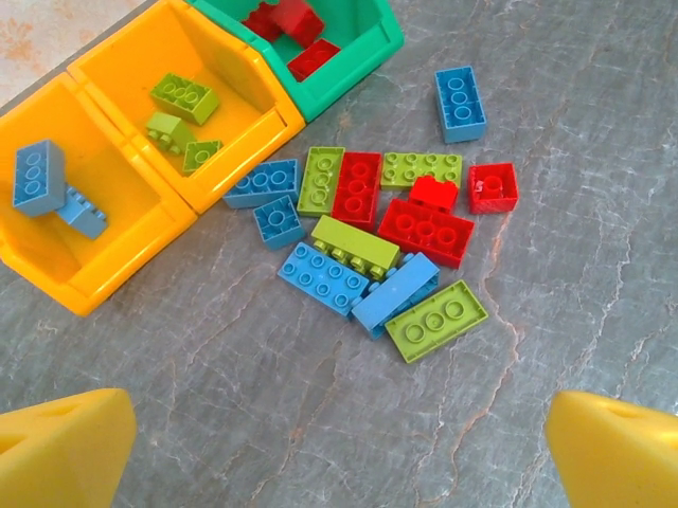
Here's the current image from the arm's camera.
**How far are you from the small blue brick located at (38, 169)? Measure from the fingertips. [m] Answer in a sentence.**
The small blue brick located at (38, 169) is located 0.38 m from the end effector's fingertips.

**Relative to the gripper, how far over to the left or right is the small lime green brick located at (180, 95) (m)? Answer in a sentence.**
The side offset from the fingertips to the small lime green brick located at (180, 95) works out to 0.16 m left.

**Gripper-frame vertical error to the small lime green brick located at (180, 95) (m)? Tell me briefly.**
The gripper should go 0.04 m up.

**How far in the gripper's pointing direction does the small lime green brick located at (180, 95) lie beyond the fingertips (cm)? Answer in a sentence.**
Along the gripper's pointing direction, the small lime green brick located at (180, 95) lies ahead of the fingertips by 36 cm.

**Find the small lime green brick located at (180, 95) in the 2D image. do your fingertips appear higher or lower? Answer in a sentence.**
The fingertips are lower in the 2D image.

